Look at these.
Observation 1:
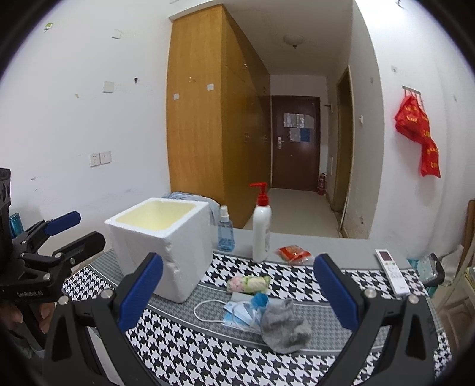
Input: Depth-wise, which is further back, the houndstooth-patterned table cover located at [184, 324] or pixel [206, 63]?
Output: pixel [206, 63]
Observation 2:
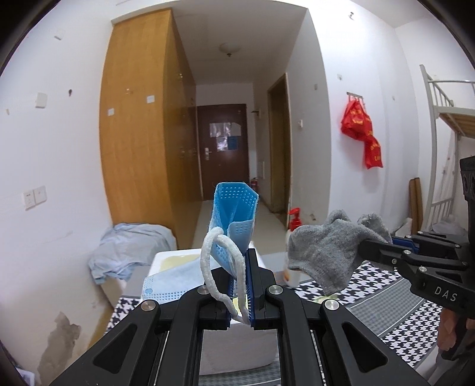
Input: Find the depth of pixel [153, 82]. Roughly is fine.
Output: 1.0 metres
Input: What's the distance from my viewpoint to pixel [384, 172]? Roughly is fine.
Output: 1.4 metres
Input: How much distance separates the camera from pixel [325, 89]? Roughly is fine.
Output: 1.1 metres
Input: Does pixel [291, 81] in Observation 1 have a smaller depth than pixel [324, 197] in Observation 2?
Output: nope
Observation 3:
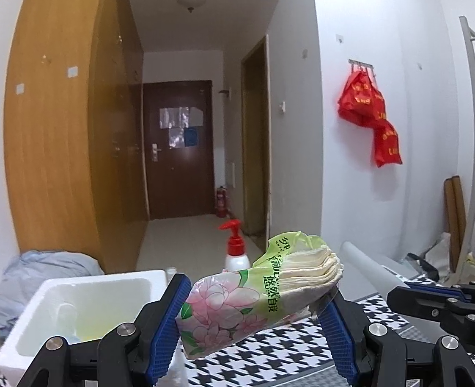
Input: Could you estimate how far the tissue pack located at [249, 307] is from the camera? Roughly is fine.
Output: 0.1 metres
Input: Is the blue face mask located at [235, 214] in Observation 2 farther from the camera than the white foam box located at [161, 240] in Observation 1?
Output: nope
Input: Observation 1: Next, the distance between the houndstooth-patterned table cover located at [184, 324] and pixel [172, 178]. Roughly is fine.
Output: 1.6 metres
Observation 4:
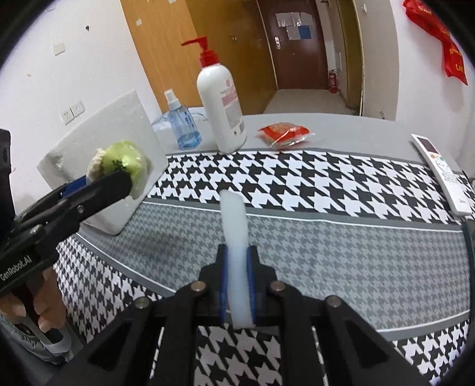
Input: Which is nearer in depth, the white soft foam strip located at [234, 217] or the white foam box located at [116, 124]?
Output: the white soft foam strip
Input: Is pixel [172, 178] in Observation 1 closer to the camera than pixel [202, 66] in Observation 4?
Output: nope
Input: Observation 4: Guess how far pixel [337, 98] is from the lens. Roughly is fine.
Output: 2.4 metres
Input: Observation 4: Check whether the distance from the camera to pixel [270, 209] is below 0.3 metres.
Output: yep
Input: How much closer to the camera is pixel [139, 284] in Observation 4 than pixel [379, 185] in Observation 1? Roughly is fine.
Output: 0.9 metres
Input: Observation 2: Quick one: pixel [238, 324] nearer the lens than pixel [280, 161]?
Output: yep
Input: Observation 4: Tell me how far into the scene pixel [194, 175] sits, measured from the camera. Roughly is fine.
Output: 0.3 metres
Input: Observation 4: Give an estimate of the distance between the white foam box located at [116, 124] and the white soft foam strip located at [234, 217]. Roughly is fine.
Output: 0.2 metres
